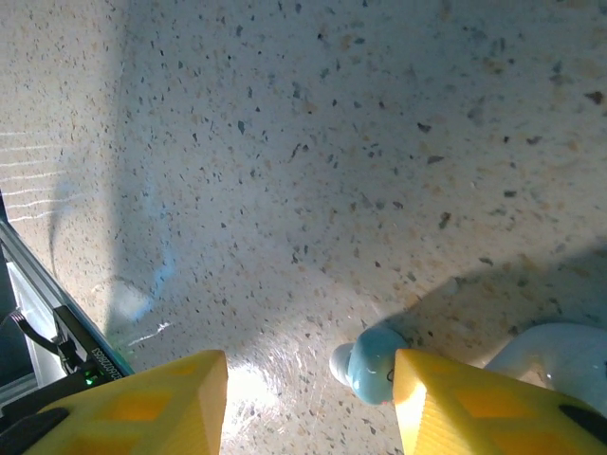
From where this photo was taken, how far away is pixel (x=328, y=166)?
105 mm
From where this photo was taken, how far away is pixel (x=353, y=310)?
112 mm
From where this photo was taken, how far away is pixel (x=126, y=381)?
74 mm
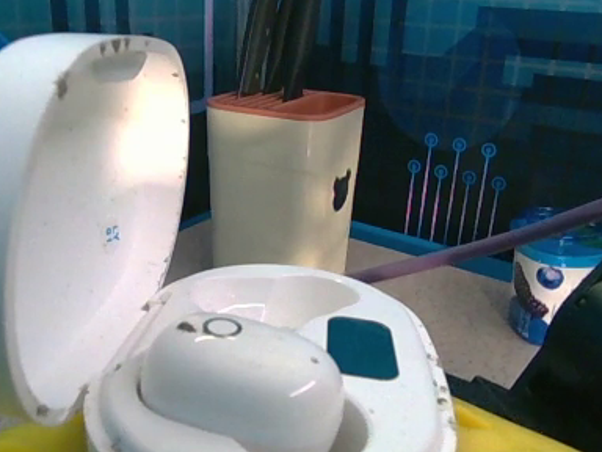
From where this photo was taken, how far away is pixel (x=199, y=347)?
59 mm
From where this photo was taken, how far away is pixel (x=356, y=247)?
779 mm
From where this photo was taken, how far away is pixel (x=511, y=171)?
747 mm
